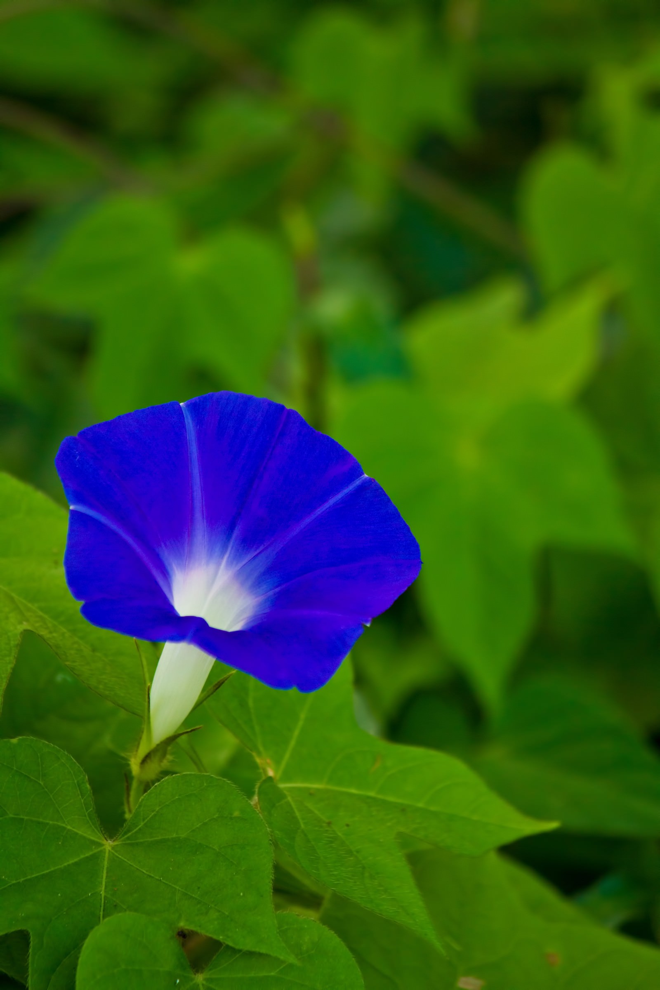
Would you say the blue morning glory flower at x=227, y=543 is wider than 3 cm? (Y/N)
Y
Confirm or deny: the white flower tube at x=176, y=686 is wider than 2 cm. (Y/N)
N
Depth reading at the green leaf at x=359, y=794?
approximately 22.8 cm
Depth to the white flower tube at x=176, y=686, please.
approximately 20.4 cm
